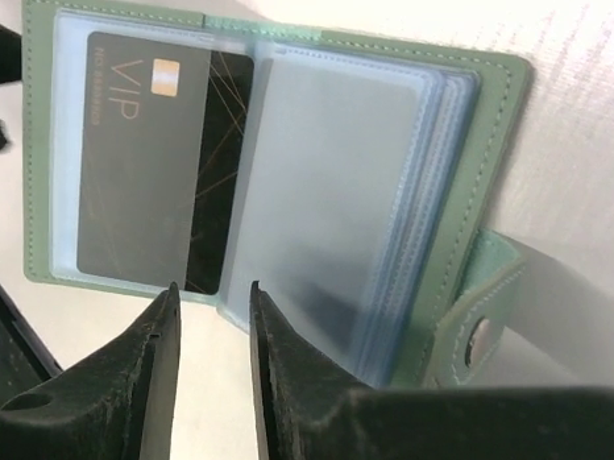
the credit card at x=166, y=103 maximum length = 8 centimetres
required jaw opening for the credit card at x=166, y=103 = 5 centimetres
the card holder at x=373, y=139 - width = 10 centimetres
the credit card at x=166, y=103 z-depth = 17 centimetres
